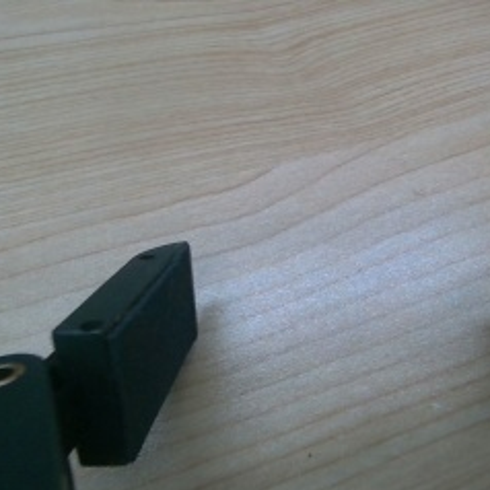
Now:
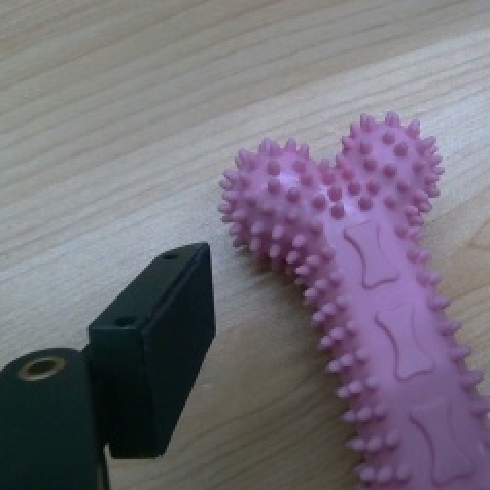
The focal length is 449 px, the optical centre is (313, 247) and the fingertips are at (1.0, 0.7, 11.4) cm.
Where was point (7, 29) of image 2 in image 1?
[379, 113]
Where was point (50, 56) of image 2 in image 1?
[434, 147]
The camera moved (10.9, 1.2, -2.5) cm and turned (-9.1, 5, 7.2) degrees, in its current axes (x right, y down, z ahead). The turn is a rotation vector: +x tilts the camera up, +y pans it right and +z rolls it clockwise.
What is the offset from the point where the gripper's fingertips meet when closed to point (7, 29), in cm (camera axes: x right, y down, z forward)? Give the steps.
Same point in image 1: (379, 113)
Lens distortion: small
With the camera's turn undone = (379, 113) rotated by (9.1, -5, -7.2) degrees = (319, 27)
Disparity in x = 319 - 7 = 312 px
Pixels from centre = 319 - 313 = 6 px
Depth = (focal length * move right - pixels from centre * move ahead) / disparity = (449 * 10.9 - 6 * (-2.5)) / 312 = (4894.1 - (-15)) / 312 = 4909.1 / 312 = 15.7 cm
Right of the camera = (x - centre x) * depth / focal length = (7 - 313) * 15.7 / 449 = -10.7 cm
Down from the camera = (y - centre y) * depth / focal length = (29 - 247) * 15.7 / 449 = -7.6 cm
Offset = (right, down, depth) - fingertips = (-10.7, -7.6, 15.7) - (1.0, 0.7, 11.4) = (-11.7, -8.3, 4.3) cm
Between the fingers? no
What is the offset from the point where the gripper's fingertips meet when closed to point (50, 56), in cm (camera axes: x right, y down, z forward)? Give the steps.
Same point in image 1: (434, 147)
Lens distortion: small
With the camera's turn undone = (434, 147) rotated by (9.1, -5, -7.2) degrees = (380, 59)
Disparity in x = 380 - 50 = 330 px
Pixels from centre = 380 - 313 = 67 px
Depth = (focal length * move right - pixels from centre * move ahead) / disparity = (449 * 10.9 - 67 * (-2.5)) / 330 = (4894.1 - (-167.5)) / 330 = 5061.6 / 330 = 15.3 cm
Right of the camera ≈ -9.1 cm
Down from the camera ≈ -6.6 cm
Offset = (right, down, depth) - fingertips = (-9.1, -6.6, 15.3) - (1.0, 0.7, 11.4) = (-10.1, -7.3, 3.9) cm
Between the fingers? no
